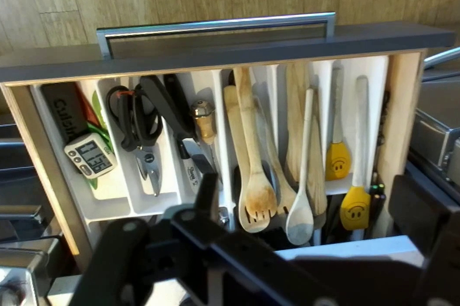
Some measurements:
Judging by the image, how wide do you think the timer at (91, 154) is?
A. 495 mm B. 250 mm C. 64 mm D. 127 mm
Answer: C
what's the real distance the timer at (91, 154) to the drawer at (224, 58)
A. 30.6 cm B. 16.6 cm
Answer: A
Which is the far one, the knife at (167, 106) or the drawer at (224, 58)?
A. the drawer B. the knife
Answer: B
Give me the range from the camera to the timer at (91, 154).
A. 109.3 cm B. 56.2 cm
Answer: B
